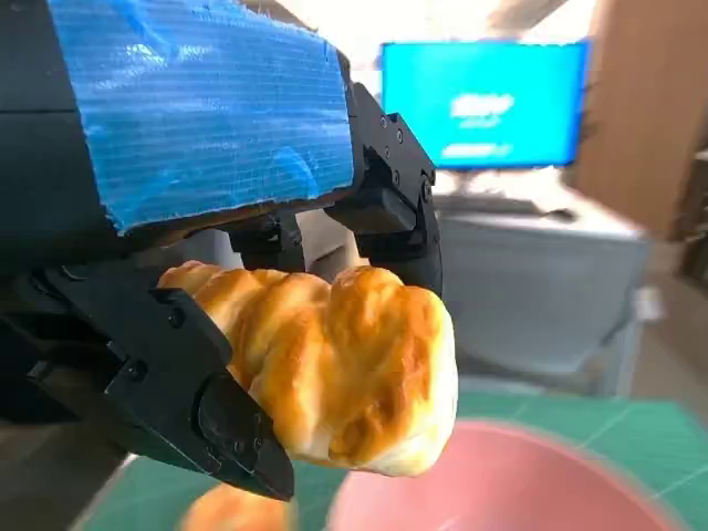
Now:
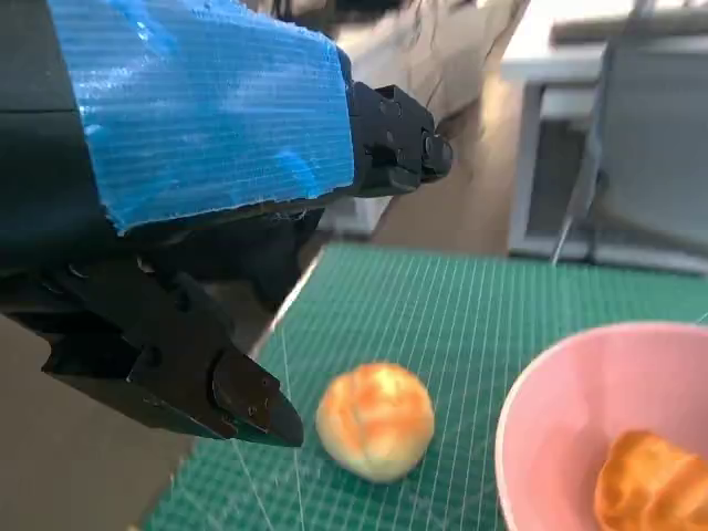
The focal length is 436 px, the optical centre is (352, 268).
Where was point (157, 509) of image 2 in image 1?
out of view
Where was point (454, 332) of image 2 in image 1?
hidden
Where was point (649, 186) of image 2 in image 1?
[482, 323]
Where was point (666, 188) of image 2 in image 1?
[493, 325]
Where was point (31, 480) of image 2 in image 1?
out of view
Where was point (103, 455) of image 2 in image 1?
out of view
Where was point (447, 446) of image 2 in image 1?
out of view
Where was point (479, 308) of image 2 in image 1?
hidden
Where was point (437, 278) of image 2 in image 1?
hidden
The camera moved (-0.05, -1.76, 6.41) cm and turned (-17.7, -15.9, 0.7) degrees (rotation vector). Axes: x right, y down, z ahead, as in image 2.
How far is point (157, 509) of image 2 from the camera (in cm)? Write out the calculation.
In image 1: out of view, so can't triangulate
Depth ≈ 27.9 cm
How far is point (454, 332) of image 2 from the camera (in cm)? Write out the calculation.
In image 1: hidden, so can't triangulate
Depth ≈ 38.3 cm
